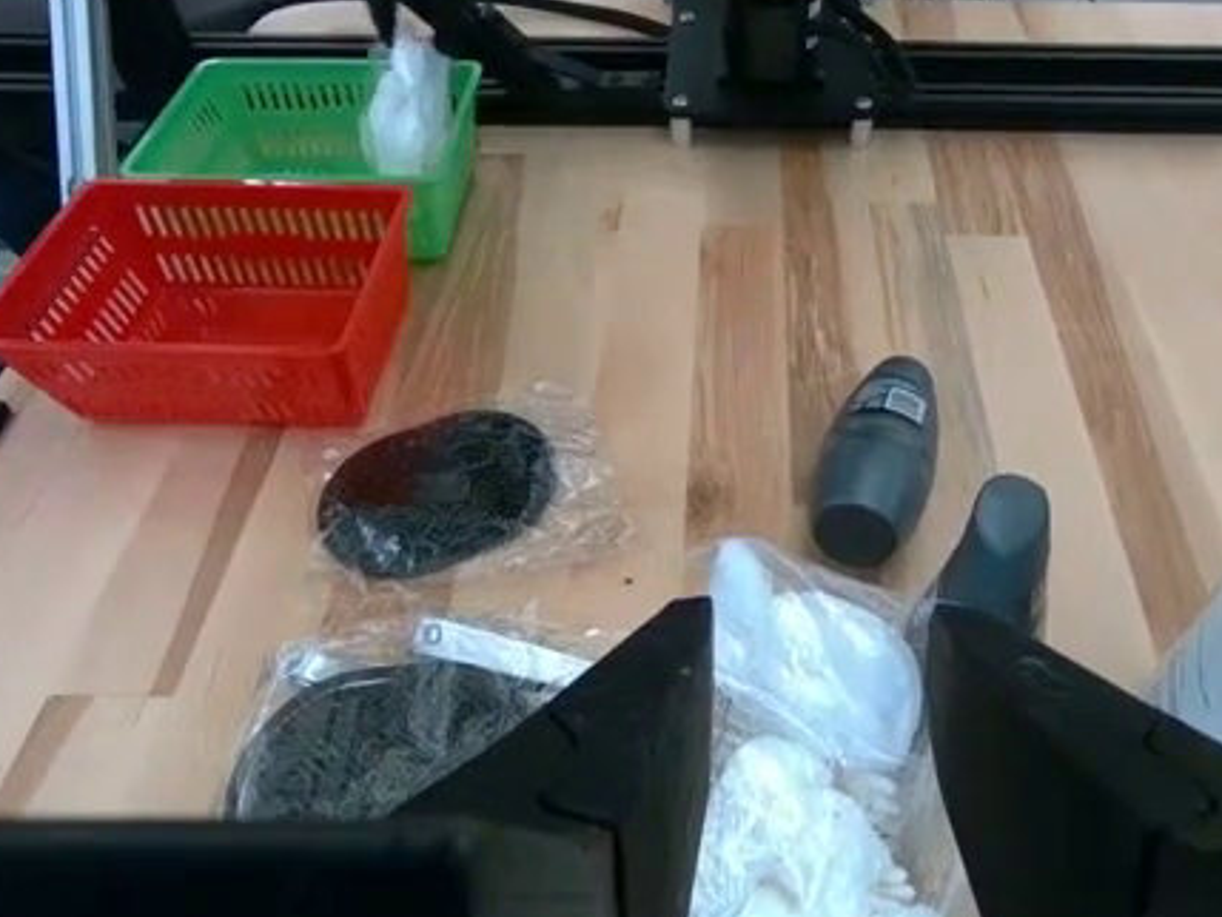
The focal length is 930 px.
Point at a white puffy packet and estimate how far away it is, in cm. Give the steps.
Position in the image: (405, 126)
Edges: (375, 94), (449, 122)
Span in pixels = √((449 − 375)² + (122 − 94)²) = 79 px
Real span ≈ 4.2 cm
Depth = focal length × real span ÷ span in pixels = 930 × 4.2 ÷ 79 = 49.4 cm
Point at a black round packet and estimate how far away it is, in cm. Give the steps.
Position in the image: (437, 494)
Edges: (322, 540), (552, 448)
Span in pixels = √((552 − 322)² + (540 − 448)²) = 248 px
Real span ≈ 9.8 cm
Depth = focal length × real span ÷ span in pixels = 930 × 9.8 ÷ 248 = 36.8 cm
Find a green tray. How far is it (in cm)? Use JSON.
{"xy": [260, 115], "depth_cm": 50.7}
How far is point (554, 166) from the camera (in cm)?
53.9
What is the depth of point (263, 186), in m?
0.421
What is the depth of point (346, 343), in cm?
36.7
